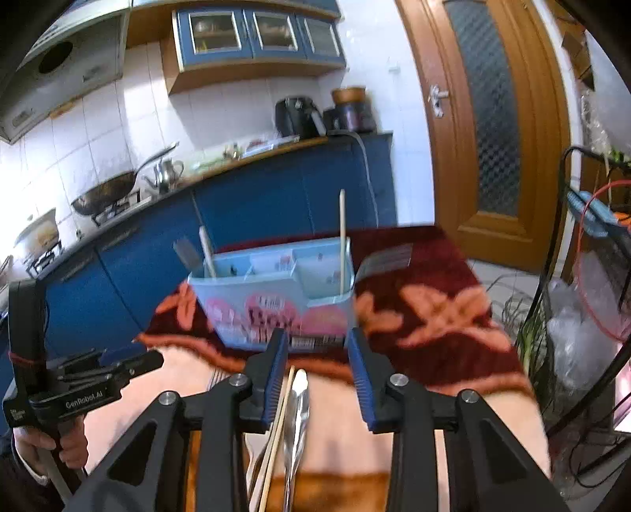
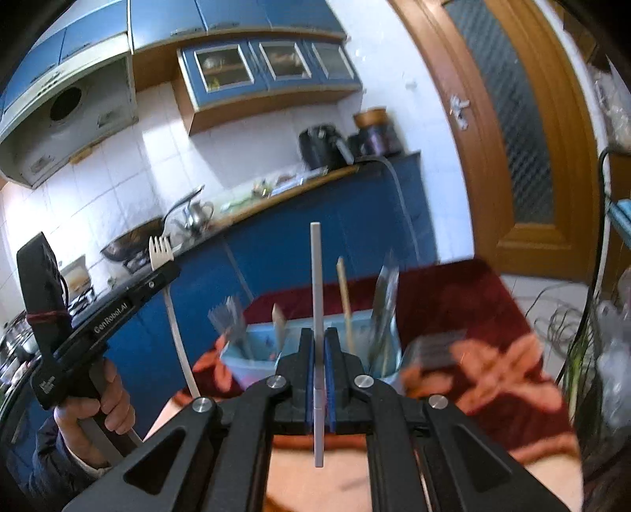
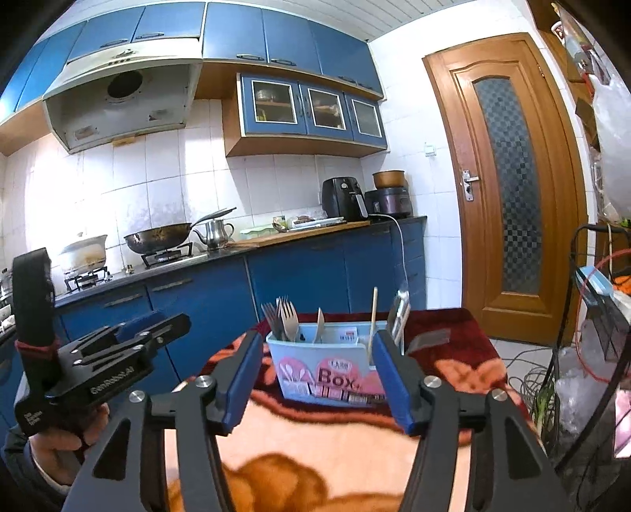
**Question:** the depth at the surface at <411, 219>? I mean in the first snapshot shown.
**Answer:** 156.9 centimeters

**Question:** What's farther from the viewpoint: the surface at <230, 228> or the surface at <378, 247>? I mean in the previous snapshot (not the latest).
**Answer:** the surface at <378, 247>

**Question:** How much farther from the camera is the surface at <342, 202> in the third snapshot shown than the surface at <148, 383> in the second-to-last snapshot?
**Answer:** 70.6 centimeters

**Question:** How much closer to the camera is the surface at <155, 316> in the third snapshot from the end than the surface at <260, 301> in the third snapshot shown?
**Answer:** 51.5 centimeters

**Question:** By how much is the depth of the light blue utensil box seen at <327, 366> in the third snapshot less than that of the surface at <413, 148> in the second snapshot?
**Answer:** 98.3 centimeters

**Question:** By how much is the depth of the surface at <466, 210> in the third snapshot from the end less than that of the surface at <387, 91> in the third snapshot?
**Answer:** 21.4 centimeters

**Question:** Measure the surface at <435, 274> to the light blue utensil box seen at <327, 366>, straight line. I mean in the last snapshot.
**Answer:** 152.8 centimeters

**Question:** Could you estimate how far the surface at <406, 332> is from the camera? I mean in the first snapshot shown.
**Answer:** 28.7 centimeters

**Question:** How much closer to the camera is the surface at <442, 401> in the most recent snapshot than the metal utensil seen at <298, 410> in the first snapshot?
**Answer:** 14.2 centimeters

